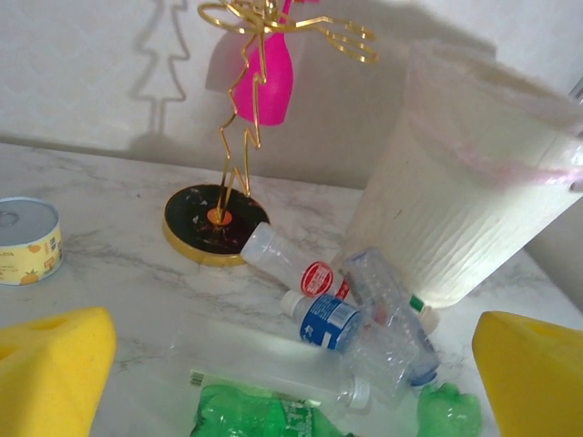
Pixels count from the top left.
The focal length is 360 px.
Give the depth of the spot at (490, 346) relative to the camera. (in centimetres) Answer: approximately 9.0 centimetres
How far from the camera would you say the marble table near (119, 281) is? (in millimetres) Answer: approximately 414 millimetres
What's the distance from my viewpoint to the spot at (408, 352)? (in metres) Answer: approximately 0.361 metres
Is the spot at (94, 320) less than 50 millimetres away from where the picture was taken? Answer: no
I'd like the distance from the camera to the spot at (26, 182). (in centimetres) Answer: approximately 48.4 centimetres
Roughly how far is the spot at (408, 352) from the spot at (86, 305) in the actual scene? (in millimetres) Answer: approximately 343 millimetres
